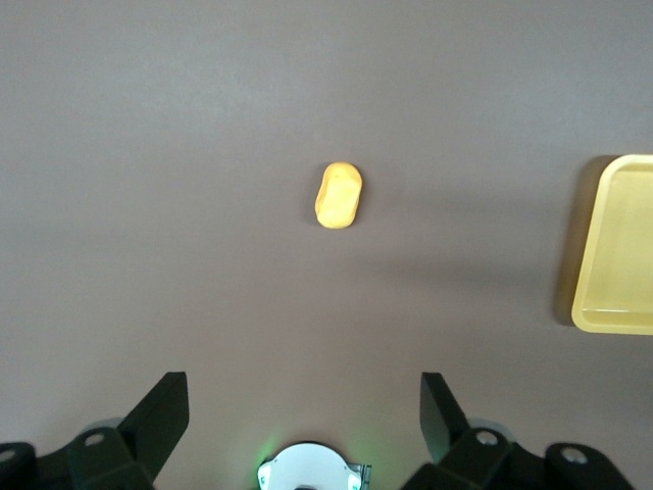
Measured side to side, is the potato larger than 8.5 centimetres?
No.
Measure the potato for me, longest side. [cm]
9.4 centimetres.
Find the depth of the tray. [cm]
57.8 centimetres.
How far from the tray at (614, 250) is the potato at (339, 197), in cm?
41.5 centimetres.
